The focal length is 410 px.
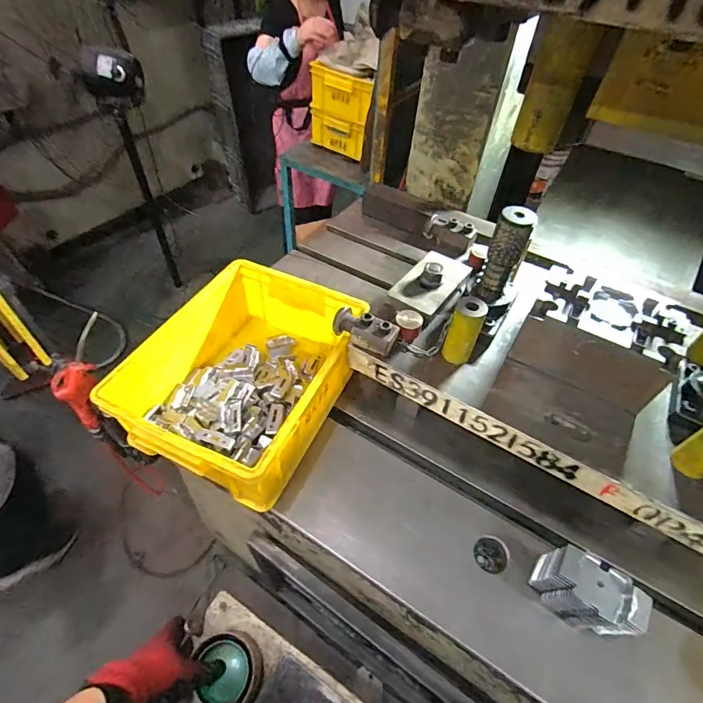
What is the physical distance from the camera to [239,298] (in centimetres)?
76.6

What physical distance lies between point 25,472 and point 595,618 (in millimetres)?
1558

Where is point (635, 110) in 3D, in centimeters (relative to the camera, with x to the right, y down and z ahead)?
(22.8, -19.3, 33.2)

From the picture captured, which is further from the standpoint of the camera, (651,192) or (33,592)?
(33,592)

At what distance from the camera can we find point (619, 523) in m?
0.560

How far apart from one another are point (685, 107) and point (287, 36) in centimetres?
142.1

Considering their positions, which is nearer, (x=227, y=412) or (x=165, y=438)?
(x=165, y=438)

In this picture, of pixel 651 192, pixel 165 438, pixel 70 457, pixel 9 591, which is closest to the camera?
pixel 165 438

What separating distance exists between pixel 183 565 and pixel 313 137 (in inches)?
62.44

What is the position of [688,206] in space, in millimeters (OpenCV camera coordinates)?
(888, -383, 1092)

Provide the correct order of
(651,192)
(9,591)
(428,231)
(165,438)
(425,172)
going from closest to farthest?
(165,438)
(428,231)
(425,172)
(651,192)
(9,591)

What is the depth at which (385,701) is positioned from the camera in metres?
1.092

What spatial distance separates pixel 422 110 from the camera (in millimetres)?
916

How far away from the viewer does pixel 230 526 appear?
125.0 cm

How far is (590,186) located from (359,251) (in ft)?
2.462

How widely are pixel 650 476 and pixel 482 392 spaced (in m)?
0.213

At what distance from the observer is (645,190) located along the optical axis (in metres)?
1.133

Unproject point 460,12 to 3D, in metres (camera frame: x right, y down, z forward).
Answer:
(0.088, -0.274, 0.335)

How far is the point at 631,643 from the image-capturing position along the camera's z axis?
0.491 meters

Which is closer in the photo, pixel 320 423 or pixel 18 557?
pixel 320 423

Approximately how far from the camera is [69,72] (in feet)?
5.307

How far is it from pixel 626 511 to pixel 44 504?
5.463 ft

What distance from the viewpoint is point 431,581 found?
1.831 ft
